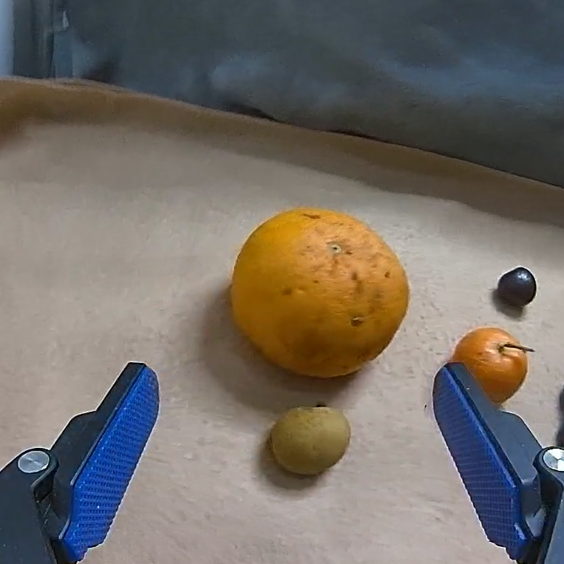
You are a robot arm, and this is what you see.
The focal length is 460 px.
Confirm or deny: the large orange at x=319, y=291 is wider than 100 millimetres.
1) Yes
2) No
2)
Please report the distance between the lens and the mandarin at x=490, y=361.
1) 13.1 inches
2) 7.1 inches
2)
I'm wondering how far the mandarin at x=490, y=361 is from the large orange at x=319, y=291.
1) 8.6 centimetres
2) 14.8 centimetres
1)
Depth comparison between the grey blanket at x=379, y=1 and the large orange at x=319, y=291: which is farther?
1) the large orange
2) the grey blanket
2)
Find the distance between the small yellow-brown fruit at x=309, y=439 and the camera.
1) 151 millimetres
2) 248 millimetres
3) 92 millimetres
1)
